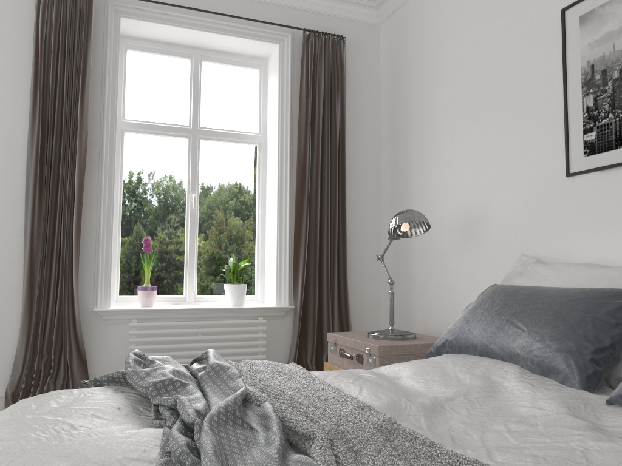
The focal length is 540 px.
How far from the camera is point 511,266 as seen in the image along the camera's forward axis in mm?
2835

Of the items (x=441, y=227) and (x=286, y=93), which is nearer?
(x=441, y=227)

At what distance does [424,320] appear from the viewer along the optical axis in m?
3.56

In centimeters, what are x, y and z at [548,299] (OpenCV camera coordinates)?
(85, 24, 193)

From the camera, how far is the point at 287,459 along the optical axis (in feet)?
3.46

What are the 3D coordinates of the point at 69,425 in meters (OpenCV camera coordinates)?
(-0.61, 0.49, 1.37)

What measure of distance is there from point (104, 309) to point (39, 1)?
6.37 ft

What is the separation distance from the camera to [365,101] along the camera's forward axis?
4203mm

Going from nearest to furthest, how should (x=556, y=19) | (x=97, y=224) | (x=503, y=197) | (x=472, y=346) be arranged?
(x=472, y=346)
(x=556, y=19)
(x=503, y=197)
(x=97, y=224)

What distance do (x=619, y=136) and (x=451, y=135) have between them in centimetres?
120

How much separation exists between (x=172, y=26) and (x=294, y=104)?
100 cm

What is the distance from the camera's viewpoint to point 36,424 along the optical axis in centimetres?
138

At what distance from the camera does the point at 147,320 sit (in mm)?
3480

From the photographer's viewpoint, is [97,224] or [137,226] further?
[137,226]

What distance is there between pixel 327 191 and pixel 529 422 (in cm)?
264

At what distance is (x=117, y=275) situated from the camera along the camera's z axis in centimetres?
377

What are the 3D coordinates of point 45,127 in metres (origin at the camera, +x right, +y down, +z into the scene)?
(-1.63, -0.65, 3.30)

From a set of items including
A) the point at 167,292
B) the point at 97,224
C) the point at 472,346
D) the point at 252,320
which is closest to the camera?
the point at 472,346

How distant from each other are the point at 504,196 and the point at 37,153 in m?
2.72

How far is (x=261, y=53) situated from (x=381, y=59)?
0.94m

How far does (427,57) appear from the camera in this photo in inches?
144

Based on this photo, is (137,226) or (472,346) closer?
(472,346)

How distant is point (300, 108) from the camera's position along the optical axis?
3891 millimetres
